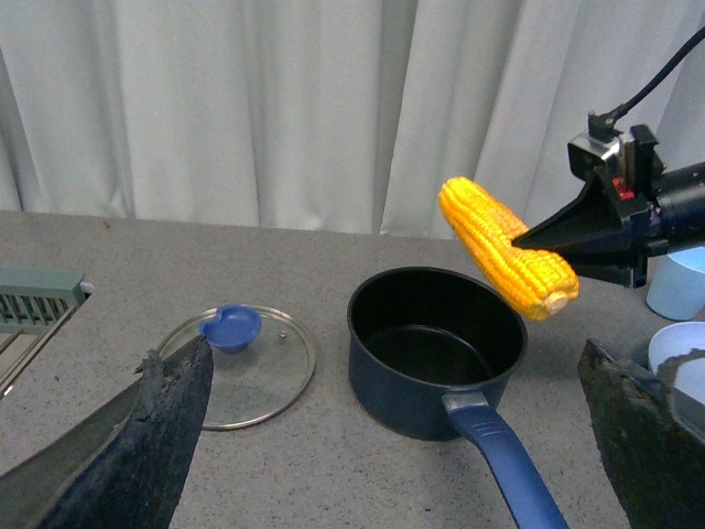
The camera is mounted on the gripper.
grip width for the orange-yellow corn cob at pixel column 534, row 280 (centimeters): 4.4
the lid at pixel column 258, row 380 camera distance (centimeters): 44.9
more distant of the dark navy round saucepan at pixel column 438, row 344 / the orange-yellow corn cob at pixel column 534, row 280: dark navy round saucepan
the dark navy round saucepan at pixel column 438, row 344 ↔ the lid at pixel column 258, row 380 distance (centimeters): 20.4
